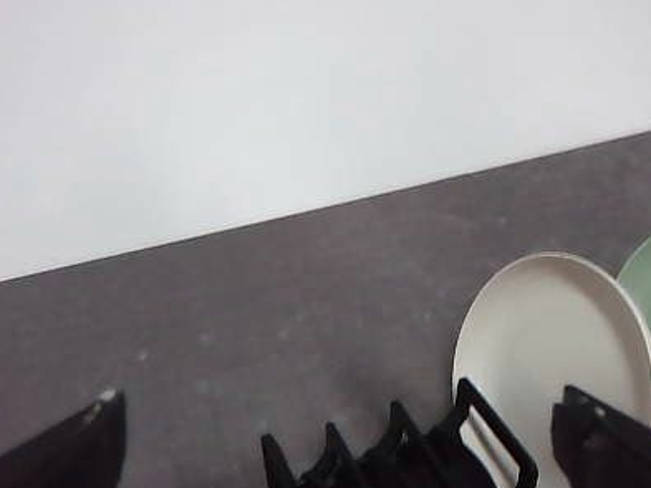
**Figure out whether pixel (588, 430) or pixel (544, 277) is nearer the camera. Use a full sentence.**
Depth-wise, of pixel (544, 277) and pixel (588, 430), the nearer is pixel (588, 430).

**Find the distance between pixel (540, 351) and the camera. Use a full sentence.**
The range from the camera to pixel (540, 351) is 59.7 centimeters.

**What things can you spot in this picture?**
A black rack, a cream plate, a green dish, gripper fingers

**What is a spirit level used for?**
A spirit level is used to check whether a surface is perfectly horizontal or vertical.

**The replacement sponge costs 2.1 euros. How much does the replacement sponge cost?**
The replacement sponge costs 2.1 euros.

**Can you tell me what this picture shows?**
A robot gripper's view of a dark surface holding a black slotted rack, a cream-coloured plate and part of a pale green dish, with a plain white area beyond.

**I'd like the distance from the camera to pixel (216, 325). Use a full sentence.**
In camera coordinates, pixel (216, 325) has a depth of 80.1 centimeters.

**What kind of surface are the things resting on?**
They are on a dark grey-brown, matte surface.

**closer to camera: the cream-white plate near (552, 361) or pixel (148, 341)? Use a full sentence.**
Of the cream-white plate near (552, 361) and pixel (148, 341), nearest the camera position is the cream-white plate near (552, 361).

